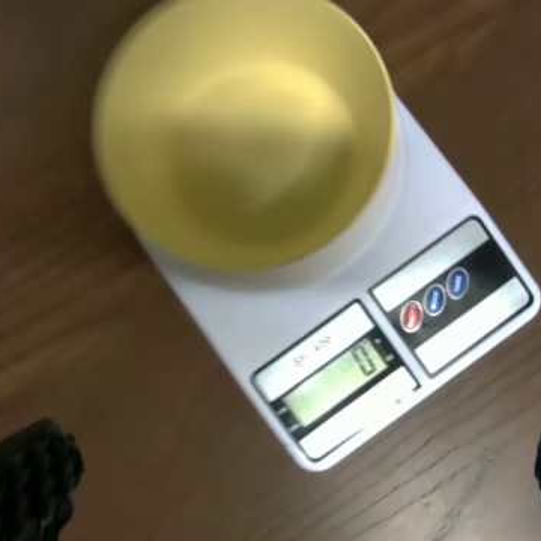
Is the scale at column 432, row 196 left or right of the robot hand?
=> My answer: right.
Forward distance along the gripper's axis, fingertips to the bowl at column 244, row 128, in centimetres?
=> Roughly 16.8 centimetres.
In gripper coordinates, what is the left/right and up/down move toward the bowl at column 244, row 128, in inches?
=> Aligning the claw with the bowl at column 244, row 128 in gripper coordinates takes 1.2 inches left and 1.2 inches up.
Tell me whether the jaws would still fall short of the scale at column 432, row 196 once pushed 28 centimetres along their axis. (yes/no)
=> no
